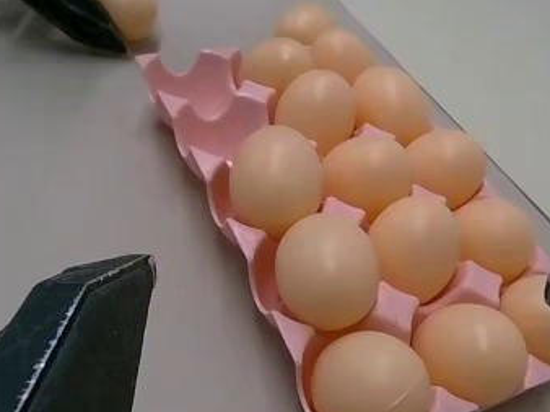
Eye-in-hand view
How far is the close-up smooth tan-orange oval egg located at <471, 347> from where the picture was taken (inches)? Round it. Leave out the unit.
9
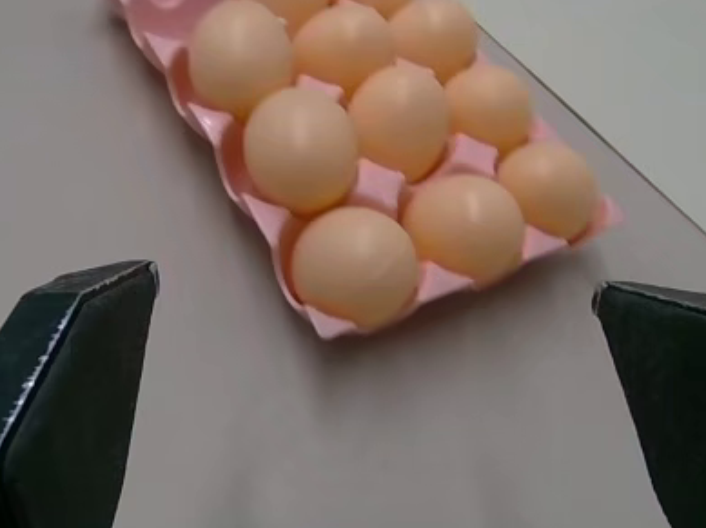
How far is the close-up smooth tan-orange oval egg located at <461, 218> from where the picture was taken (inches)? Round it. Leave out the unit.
9
